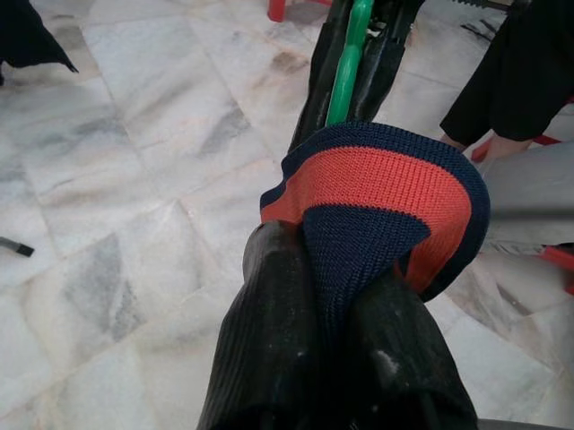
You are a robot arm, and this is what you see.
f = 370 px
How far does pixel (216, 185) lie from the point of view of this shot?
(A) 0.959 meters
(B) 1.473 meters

A

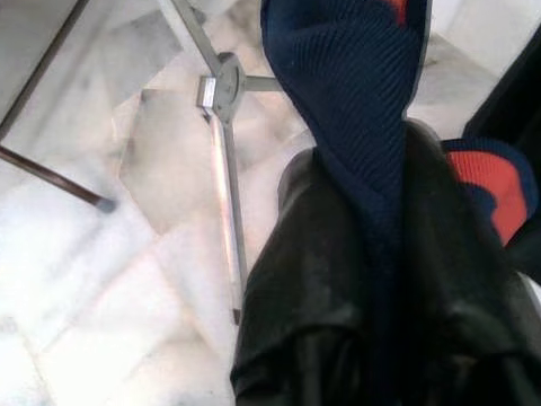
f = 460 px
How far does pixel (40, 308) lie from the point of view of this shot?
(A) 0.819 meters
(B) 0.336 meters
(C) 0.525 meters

A

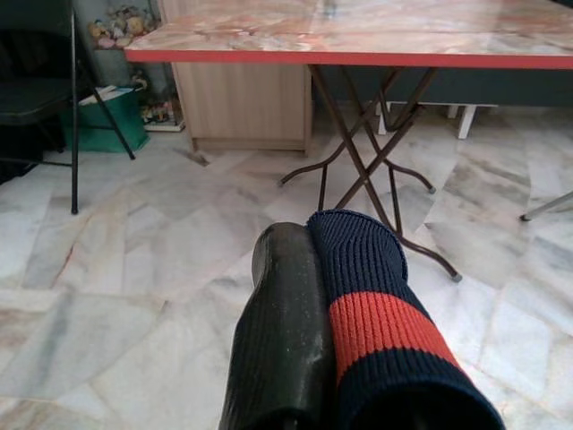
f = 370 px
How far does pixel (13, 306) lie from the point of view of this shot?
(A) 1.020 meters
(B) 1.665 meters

A

